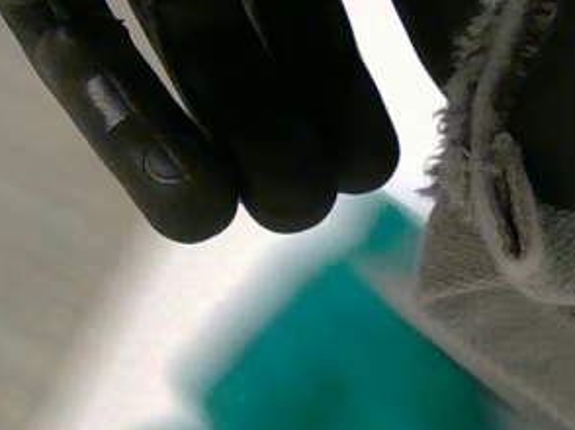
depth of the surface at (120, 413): 0.584 m
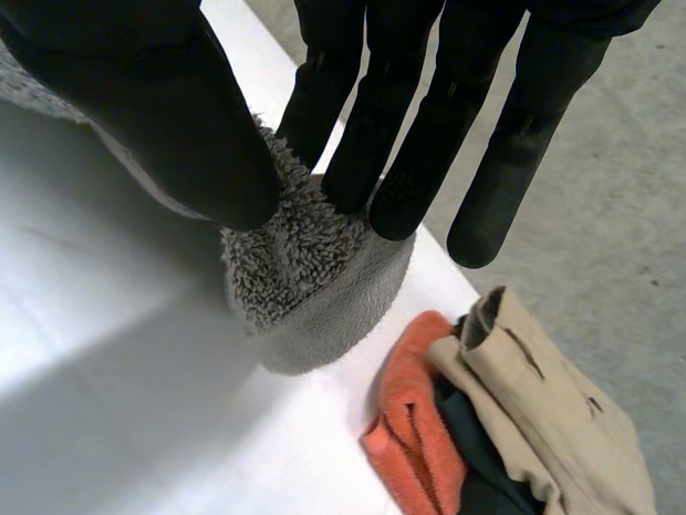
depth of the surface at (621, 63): 0.523 m
